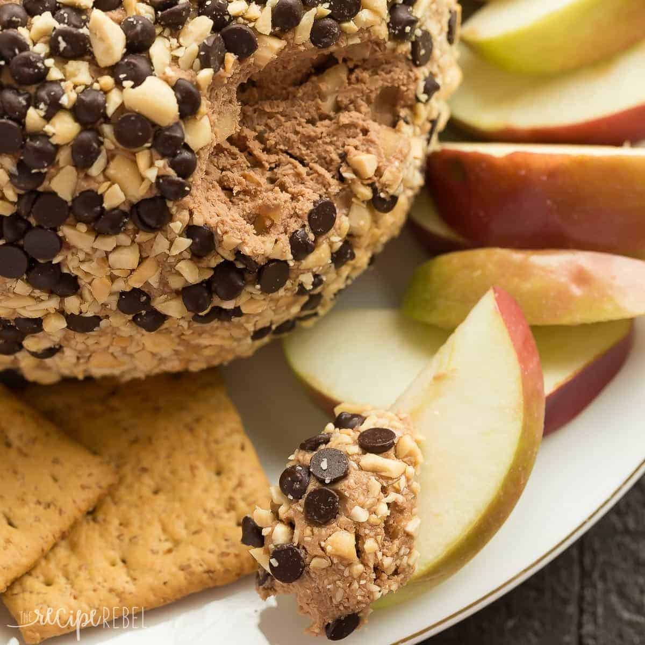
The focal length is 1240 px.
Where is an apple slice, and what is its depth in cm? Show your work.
Location: (420, 345)
Edges: (286, 355), (621, 363)
Size in pixels = √((621 − 286)² + (363 − 355)²) = 335 px
True size ≈ 7.0 cm
Depth = focal length × true size / size in pixels = 1240 × 7.0 / 335 = 25.9 cm
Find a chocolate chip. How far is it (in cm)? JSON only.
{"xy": [187, 97], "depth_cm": 20.4}
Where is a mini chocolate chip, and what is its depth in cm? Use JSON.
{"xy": [151, 214], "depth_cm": 20.9}
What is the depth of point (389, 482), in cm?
22.2
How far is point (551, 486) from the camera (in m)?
0.249
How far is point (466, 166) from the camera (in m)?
0.262
